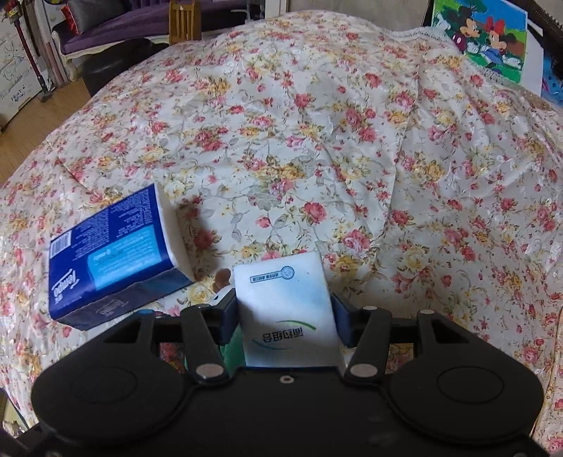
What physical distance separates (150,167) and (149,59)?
51.7 cm

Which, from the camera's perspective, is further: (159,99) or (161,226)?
(159,99)

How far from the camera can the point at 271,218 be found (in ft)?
0.870

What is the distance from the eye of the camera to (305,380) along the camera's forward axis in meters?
0.055

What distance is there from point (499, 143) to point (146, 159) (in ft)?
1.654

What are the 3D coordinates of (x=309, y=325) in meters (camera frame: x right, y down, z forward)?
(0.009, 0.041, 0.110)

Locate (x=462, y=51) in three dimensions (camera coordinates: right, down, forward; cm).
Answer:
(37.5, -39.0, 37.0)

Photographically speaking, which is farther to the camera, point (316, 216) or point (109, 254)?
point (316, 216)

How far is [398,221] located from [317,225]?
0.092 m

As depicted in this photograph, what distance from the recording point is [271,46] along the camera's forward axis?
1.113ft

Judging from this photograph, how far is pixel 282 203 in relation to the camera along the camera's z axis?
27.5cm

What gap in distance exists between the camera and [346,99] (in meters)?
0.336

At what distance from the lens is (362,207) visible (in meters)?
0.277

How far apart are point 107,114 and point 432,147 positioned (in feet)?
1.799

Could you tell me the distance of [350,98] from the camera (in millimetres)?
337

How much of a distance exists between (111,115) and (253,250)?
0.391 meters

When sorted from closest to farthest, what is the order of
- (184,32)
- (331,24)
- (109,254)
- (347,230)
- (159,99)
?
1. (109,254)
2. (347,230)
3. (159,99)
4. (331,24)
5. (184,32)

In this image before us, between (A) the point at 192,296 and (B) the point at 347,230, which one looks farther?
(B) the point at 347,230

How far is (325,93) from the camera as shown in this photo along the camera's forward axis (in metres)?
0.329

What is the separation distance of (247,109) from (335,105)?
132mm

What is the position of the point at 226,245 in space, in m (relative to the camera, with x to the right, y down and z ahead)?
(-0.060, 0.013, 0.250)

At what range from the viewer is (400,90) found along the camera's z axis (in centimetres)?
30.2

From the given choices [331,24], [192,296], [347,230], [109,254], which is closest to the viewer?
[109,254]
